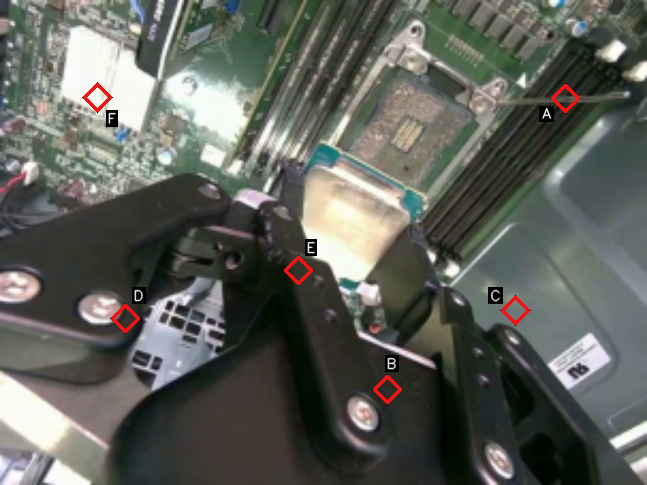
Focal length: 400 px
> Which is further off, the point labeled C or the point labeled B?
the point labeled C
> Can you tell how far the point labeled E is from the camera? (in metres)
about 0.086 m
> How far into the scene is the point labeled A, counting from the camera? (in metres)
about 0.216 m
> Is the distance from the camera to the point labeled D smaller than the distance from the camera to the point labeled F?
yes
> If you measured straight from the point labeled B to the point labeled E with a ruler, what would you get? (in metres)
about 0.030 m
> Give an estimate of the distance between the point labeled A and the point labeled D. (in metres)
about 0.242 m
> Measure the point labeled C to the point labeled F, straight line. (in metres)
about 0.262 m
